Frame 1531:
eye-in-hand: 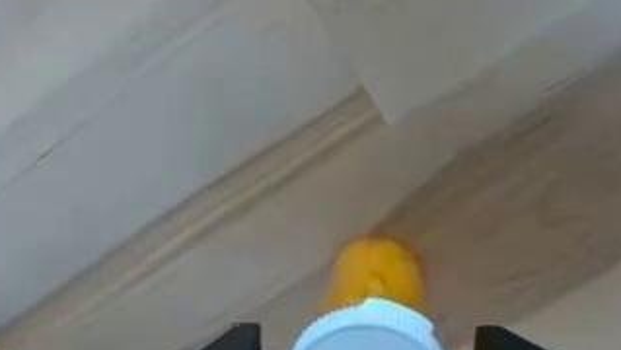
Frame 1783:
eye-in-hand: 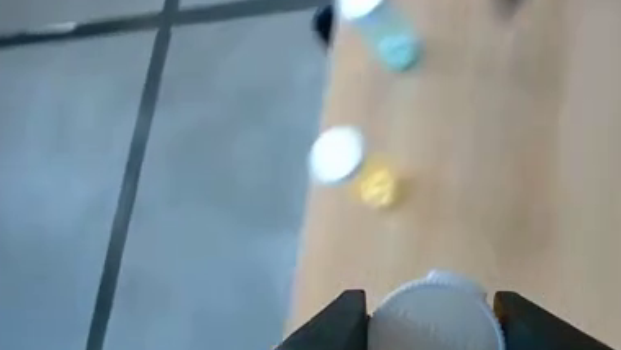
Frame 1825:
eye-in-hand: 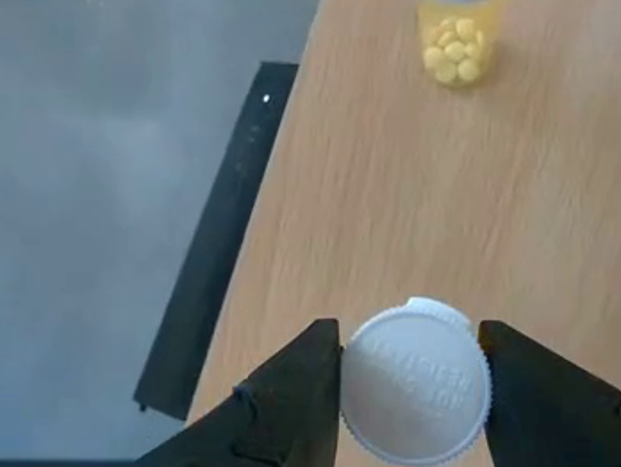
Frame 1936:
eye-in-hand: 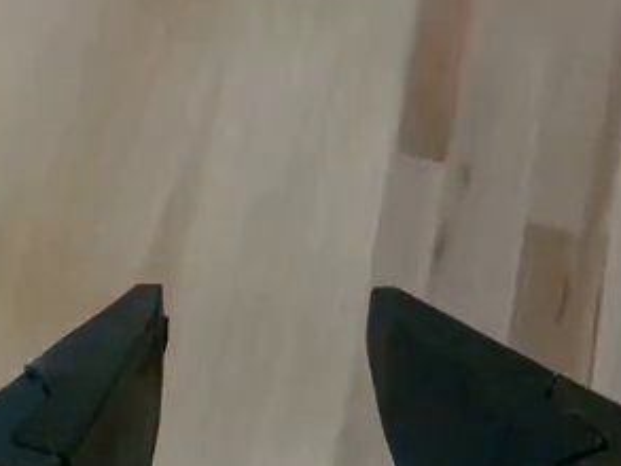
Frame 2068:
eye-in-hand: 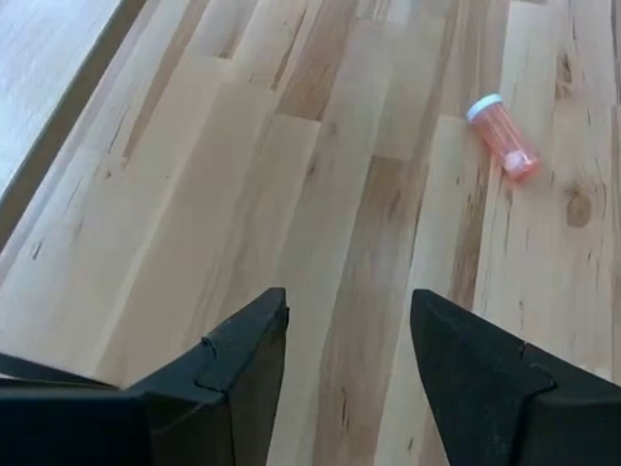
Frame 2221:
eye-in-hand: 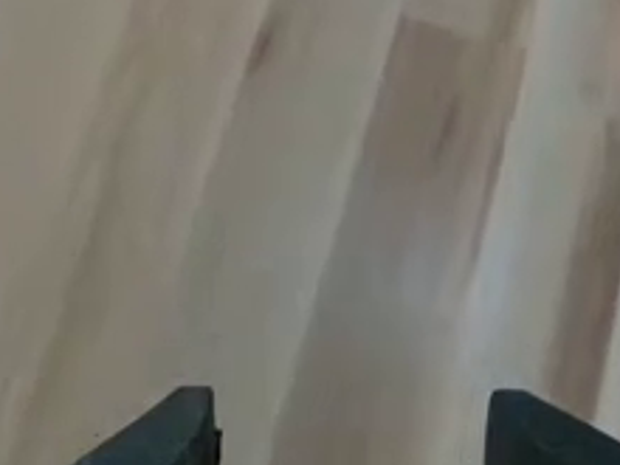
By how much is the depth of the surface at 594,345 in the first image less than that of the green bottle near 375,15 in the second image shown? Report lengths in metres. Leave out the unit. 0.131
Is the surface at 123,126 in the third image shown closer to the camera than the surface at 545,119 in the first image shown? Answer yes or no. No
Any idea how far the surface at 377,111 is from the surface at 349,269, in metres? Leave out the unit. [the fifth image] 0.131
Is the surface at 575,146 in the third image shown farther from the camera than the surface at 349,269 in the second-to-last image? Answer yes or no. No
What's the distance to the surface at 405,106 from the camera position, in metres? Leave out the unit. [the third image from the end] 0.338
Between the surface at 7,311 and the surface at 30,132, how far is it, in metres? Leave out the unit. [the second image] 0.703
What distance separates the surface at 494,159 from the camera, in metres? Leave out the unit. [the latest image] 0.291
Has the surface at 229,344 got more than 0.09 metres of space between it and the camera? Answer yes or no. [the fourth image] Yes
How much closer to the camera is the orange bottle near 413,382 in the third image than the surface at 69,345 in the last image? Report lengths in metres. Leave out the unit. 0.168
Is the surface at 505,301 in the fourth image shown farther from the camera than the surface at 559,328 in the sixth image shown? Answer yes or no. Yes
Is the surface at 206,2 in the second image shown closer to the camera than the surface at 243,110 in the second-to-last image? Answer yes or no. No
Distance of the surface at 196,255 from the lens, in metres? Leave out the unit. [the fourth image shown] 0.165
